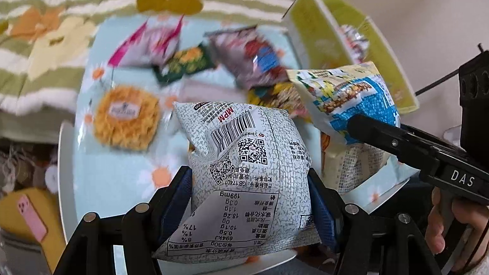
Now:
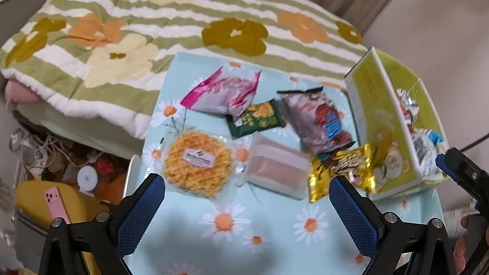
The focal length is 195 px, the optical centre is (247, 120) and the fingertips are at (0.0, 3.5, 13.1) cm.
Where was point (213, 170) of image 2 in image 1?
[139, 121]
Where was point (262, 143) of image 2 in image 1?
[189, 86]
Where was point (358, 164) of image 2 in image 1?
[300, 97]
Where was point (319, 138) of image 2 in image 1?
[251, 72]
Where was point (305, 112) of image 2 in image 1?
[234, 49]
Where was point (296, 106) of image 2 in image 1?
[223, 44]
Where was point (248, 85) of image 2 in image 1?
[170, 30]
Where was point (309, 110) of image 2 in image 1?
[238, 46]
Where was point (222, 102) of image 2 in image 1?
[145, 51]
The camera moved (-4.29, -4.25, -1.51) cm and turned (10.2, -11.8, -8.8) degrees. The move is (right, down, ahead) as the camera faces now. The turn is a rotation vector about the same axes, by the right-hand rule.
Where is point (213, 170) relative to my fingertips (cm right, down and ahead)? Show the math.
Match in image 1: (139, 121)
Lens distortion: too large to triangulate
Estimated depth ≈ 24.5 cm
Right of the camera ≈ -4.5 cm
Down from the camera ≈ 6.5 cm
Offset = (right, down, depth) - fingertips = (-4.5, 6.5, 24.5) - (0.0, 3.5, 13.1) = (-4.5, 3.0, 11.4) cm
Would the fingertips close on that exact spot? no
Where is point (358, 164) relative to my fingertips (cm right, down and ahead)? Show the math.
Match in image 1: (300, 97)
Lens distortion: too large to triangulate
Estimated depth ≈ 28.1 cm
Right of the camera ≈ 18.4 cm
Down from the camera ≈ 7.3 cm
Offset = (right, down, depth) - fingertips = (18.4, 7.3, 28.1) - (0.0, 3.5, 13.1) = (18.4, 3.8, 15.0) cm
Would the fingertips close on that exact spot? no
